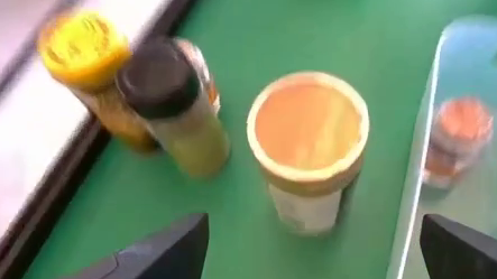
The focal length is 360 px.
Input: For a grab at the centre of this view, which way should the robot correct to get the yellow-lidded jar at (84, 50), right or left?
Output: left
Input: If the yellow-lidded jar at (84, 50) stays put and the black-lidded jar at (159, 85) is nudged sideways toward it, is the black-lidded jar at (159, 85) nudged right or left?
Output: left
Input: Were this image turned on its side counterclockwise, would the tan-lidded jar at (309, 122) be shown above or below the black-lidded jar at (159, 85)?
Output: above
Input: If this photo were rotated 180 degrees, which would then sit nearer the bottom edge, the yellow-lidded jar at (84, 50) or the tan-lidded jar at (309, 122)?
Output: the yellow-lidded jar
